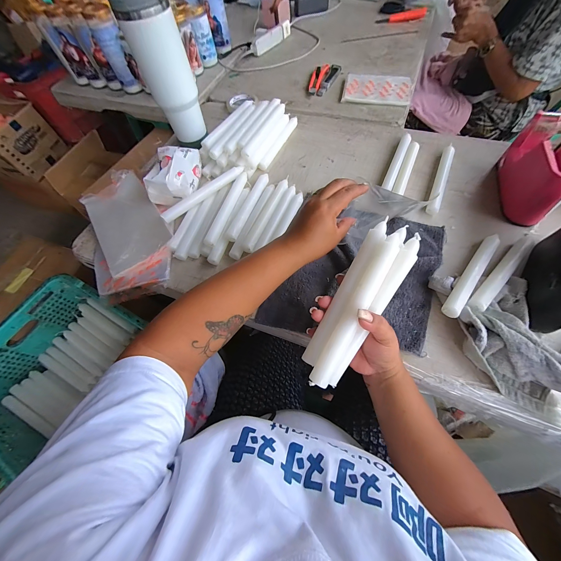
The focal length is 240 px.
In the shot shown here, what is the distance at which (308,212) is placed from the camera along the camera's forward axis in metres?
0.310

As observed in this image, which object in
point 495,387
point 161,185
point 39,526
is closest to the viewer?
point 39,526

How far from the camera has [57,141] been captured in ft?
4.603

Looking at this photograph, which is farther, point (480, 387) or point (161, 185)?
point (161, 185)

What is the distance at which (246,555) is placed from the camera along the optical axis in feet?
0.518

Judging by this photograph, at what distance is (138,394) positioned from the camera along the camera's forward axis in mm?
219

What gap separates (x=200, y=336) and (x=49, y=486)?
0.152 meters

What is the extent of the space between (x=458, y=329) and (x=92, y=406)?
0.458 m

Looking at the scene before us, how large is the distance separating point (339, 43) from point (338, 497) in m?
1.203

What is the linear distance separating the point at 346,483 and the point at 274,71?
105.0 centimetres

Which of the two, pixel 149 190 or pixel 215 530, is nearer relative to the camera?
pixel 215 530

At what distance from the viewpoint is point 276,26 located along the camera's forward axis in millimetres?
857

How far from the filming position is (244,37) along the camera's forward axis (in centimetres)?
96.6

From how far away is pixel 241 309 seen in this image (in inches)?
11.83

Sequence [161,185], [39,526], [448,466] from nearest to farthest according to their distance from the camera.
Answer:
[39,526] → [448,466] → [161,185]

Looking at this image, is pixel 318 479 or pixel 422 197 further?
pixel 422 197

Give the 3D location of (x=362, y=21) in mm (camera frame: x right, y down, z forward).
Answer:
(299, -951, 887)

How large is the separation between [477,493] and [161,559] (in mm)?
311

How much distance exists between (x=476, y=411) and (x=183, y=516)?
390mm

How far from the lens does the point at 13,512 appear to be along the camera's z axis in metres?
0.144

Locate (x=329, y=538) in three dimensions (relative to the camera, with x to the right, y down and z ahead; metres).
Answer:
(0.037, 0.192, 0.180)

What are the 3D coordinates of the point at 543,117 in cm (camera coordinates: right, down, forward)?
(47.8, -29.6, 43.9)

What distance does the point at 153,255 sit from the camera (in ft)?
1.503
